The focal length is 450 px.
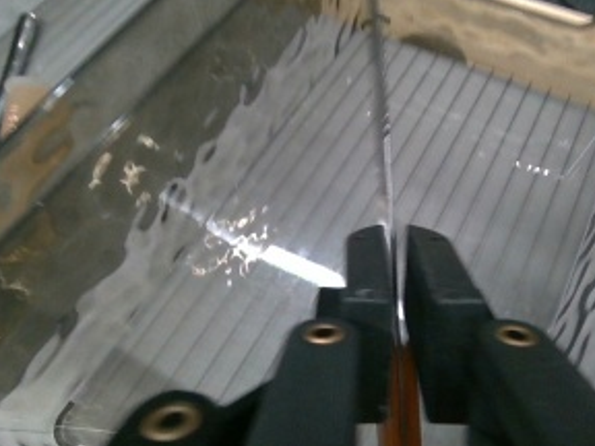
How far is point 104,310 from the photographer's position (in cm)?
17.5

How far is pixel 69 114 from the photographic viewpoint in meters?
0.151

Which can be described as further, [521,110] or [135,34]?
[521,110]

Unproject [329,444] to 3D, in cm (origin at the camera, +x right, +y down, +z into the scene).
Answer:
(0.4, 2.4, 4.9)

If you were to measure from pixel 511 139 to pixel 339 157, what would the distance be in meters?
0.084

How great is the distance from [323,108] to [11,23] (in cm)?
19.2

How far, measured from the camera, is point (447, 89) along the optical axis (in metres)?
0.226

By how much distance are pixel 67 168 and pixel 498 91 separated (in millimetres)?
196

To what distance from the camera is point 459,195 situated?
0.197 meters

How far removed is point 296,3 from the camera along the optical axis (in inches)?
7.56

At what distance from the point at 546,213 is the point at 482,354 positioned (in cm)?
15.2

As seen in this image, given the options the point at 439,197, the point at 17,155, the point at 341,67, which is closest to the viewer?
the point at 17,155

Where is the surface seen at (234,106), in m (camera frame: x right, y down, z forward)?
(-0.024, -0.047, 0.184)

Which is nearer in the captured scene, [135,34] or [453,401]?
[453,401]

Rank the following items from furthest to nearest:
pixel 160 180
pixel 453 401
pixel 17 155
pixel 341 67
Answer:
pixel 341 67 > pixel 160 180 > pixel 17 155 > pixel 453 401

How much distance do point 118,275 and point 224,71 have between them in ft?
0.275

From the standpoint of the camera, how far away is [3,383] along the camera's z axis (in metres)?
0.174

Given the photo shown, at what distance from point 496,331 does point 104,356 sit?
6.34 inches

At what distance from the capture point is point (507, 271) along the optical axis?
0.179 meters

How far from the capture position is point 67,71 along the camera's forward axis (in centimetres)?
25.9

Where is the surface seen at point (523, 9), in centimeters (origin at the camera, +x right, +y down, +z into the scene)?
(10.9, -10.3, 20.6)

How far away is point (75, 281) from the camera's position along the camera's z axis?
0.154m

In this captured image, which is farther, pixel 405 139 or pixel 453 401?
pixel 405 139
